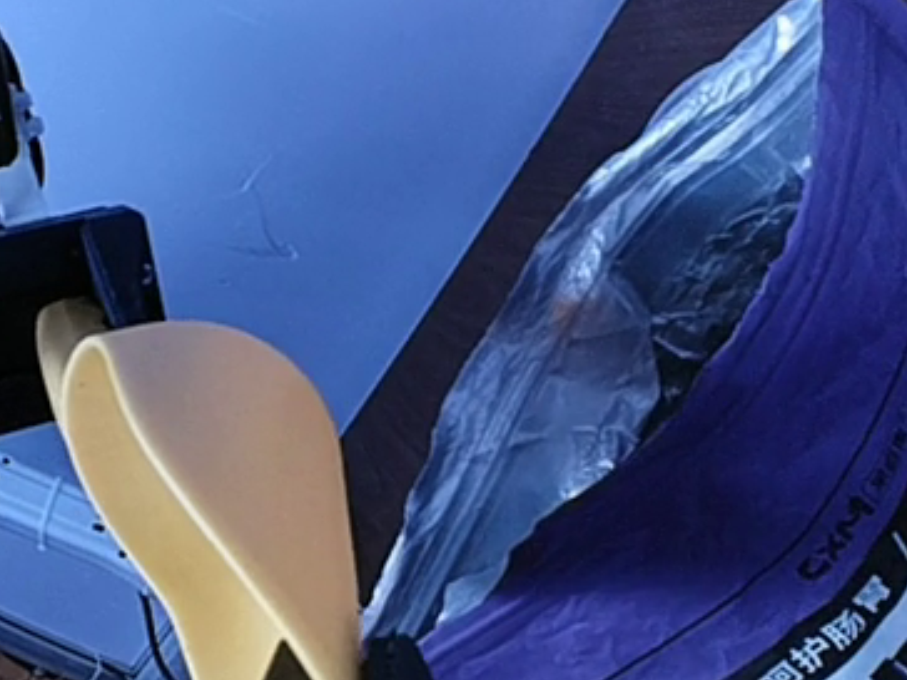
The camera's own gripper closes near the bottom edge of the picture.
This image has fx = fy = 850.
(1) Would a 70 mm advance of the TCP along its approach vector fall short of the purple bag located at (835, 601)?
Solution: no
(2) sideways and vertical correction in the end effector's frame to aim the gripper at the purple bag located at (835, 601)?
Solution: Go 10.0 cm right and 4.1 cm down.
